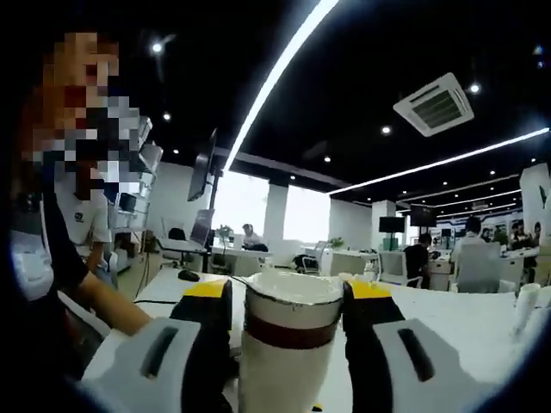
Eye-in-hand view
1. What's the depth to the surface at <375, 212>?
~532.6 cm.
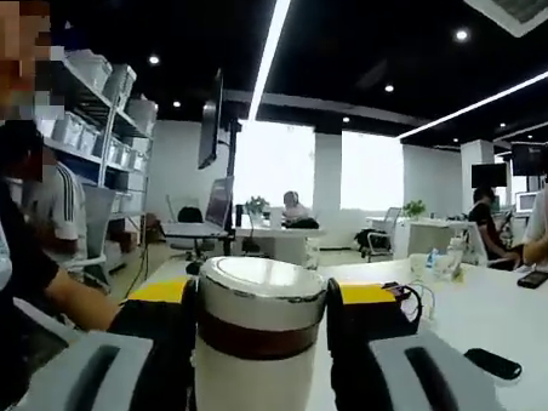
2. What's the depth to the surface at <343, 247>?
~464.1 cm.
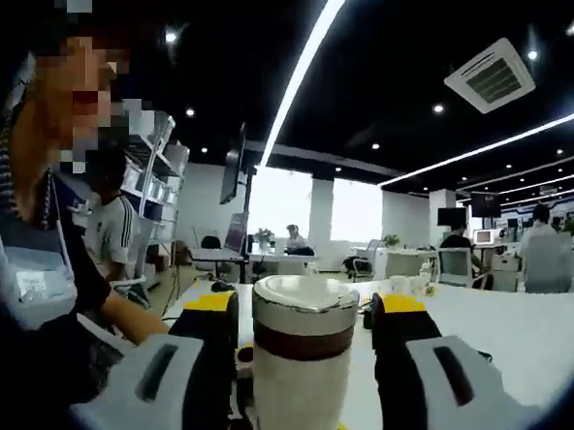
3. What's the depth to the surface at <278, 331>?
~8.6 cm.
